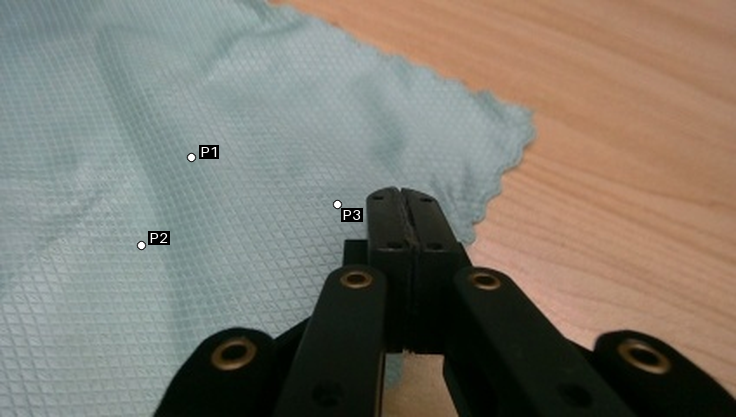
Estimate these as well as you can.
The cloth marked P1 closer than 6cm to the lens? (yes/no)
No.

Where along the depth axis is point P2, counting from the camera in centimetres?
12.6cm.

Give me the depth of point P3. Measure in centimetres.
13.6cm.

